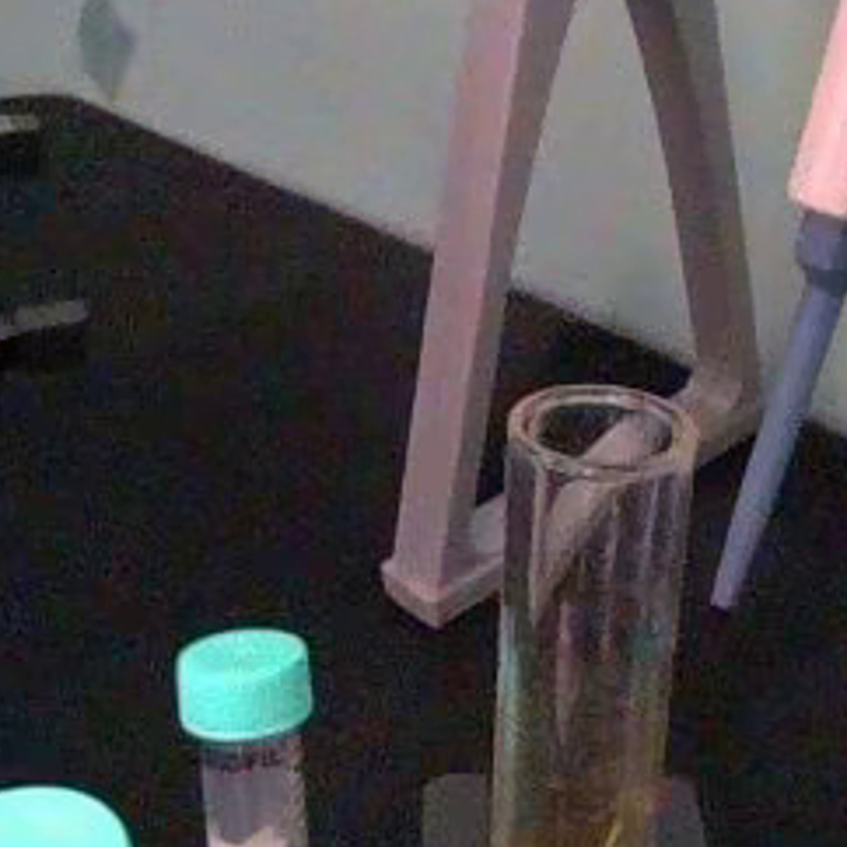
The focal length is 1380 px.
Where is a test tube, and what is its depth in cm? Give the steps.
Pixel: (579, 694)
Edge pixels: (496, 738), (663, 748)
Size in the image = √((663 − 496)² + (748 − 738)²) = 167 px
Physical size ≈ 1.6 cm
Depth = focal length × physical size ÷ size in the image = 1380 × 1.6 ÷ 167 = 13.2 cm
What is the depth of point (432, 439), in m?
0.408
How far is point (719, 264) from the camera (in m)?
0.465
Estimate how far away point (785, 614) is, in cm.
42.0
